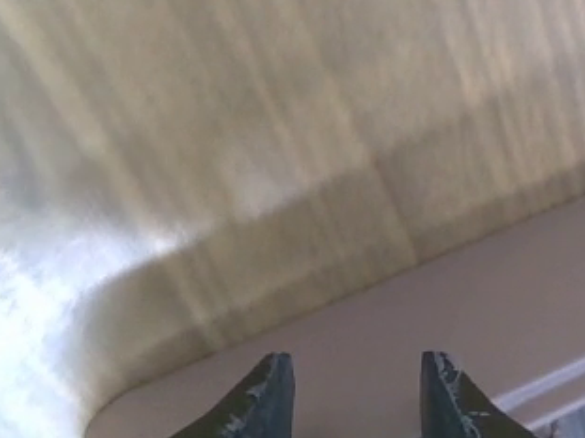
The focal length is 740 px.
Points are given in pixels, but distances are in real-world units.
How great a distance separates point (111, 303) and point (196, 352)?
2.5 centimetres

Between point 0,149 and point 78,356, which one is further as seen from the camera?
point 78,356

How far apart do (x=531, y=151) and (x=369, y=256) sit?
49 mm

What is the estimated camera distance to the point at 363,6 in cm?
15.6

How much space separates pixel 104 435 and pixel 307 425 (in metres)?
0.051

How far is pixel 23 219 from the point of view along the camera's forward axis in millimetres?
156

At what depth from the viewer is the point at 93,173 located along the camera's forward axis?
156 mm

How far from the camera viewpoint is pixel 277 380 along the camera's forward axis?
0.424ft

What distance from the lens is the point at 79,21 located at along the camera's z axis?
0.143 m

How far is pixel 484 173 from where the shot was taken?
18.3 centimetres

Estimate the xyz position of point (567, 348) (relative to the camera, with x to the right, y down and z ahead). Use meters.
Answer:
(0.060, 0.028, 0.154)

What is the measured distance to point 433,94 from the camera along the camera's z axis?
17.0cm

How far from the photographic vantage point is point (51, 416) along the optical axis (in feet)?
0.591

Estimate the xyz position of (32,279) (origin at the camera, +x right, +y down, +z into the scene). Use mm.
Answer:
(-56, 13, 163)

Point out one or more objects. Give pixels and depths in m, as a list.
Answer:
- lid (542,294): 0.170 m

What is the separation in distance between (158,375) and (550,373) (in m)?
0.094

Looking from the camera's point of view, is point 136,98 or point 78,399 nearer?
point 136,98
